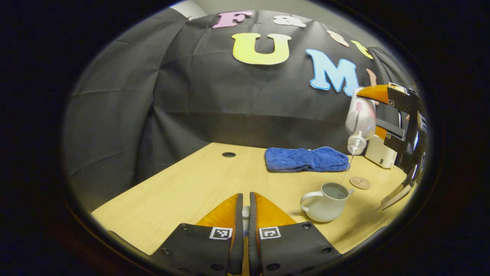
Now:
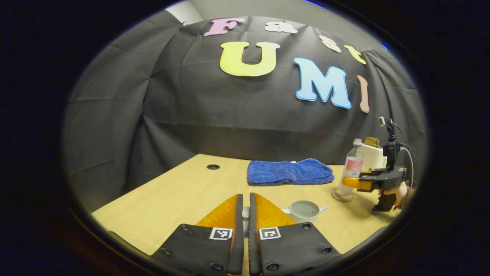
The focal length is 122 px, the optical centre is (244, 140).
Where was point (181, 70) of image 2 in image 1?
[192, 60]
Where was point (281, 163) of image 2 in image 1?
[299, 150]
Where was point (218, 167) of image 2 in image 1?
[234, 154]
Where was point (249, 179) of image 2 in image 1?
[269, 165]
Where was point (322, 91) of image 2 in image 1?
[334, 81]
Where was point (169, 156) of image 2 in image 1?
[181, 145]
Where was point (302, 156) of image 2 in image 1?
[319, 143]
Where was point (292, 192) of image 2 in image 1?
[312, 179]
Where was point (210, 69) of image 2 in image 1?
[223, 58]
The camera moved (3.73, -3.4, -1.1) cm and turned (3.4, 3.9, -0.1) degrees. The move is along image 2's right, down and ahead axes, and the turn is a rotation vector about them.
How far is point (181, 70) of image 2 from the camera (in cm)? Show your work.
In image 1: (192, 60)
Lens distortion: too large to triangulate
Depth by eye ≈ 55.8 cm
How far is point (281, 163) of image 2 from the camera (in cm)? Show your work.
In image 1: (299, 150)
Lens distortion: small
With the camera's turn undone = (299, 150) rotated by (-3.4, -3.9, 0.1) degrees = (290, 157)
Parallax in x = 290 - 281 = 9 px, too small to triangulate
Depth by eye ≈ 51.5 cm
